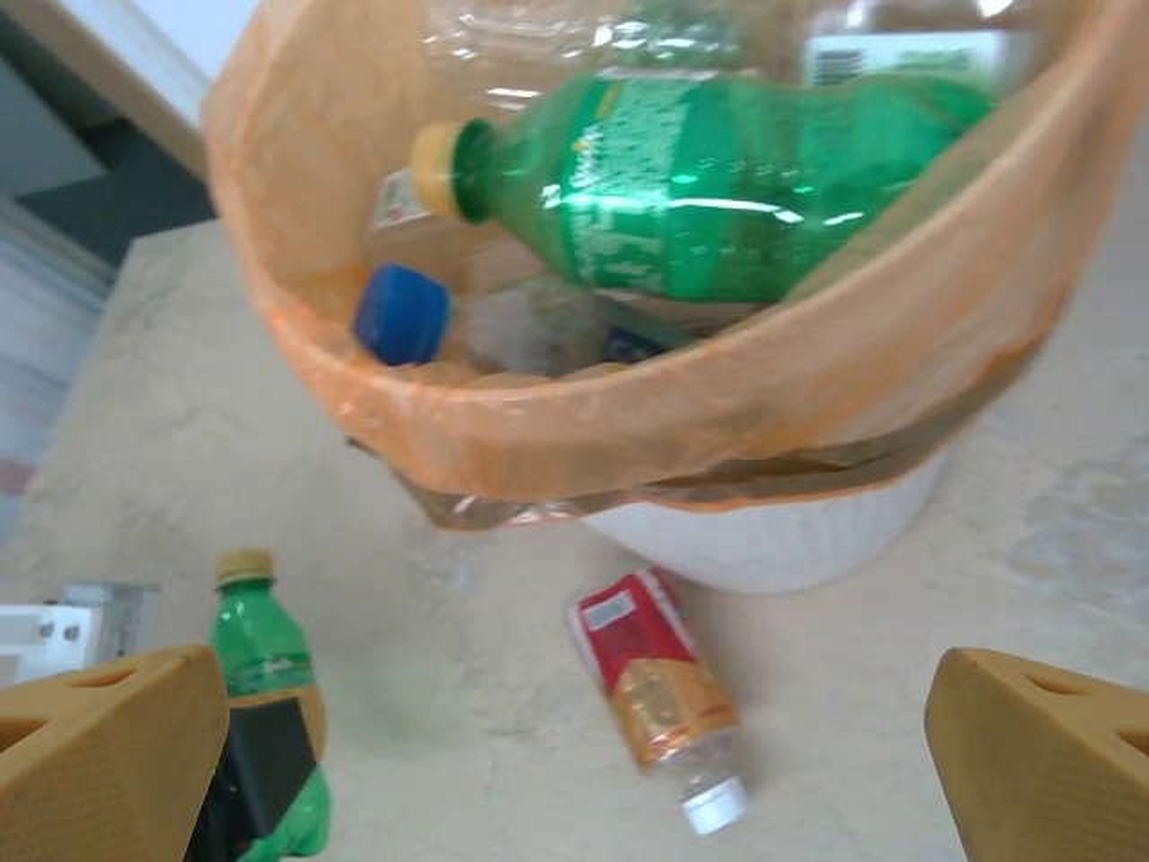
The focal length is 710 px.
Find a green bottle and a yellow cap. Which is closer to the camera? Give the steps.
Green bottle: pixel (688, 187), depth ≈ 17.1 cm
Yellow cap: pixel (248, 564), depth ≈ 38.7 cm
Compare the depths: 17.1 < 38.7
Closer: green bottle
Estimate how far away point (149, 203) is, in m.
2.57
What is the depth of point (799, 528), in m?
0.28
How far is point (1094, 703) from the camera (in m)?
0.07
